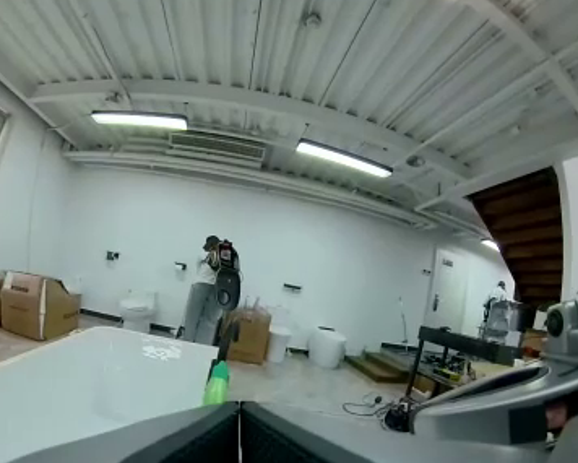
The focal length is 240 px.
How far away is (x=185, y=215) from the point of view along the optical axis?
348.1 cm

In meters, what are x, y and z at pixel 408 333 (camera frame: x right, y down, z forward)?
(2.216, 1.727, 4.105)

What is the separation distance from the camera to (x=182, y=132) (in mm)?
2883

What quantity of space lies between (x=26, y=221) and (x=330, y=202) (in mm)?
4481

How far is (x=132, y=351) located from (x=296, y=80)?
2.567 metres

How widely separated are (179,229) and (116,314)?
162.5 centimetres

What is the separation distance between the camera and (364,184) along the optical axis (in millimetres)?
3964

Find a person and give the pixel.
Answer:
[211, 285]

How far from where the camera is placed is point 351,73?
210.9 centimetres

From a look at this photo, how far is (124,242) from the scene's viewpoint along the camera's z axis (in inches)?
123.91

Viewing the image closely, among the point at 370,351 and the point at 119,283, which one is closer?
the point at 119,283

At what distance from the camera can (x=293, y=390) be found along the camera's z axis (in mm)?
2091

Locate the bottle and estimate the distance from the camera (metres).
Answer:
(218, 382), 0.342 metres

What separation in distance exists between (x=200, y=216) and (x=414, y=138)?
116.19 inches

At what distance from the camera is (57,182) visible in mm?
2762

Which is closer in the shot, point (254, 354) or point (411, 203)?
point (254, 354)

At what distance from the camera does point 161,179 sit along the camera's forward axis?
349.8 cm

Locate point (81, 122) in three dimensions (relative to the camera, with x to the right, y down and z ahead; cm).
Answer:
(-277.1, -172.6, 268.2)

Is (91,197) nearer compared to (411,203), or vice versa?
(91,197)
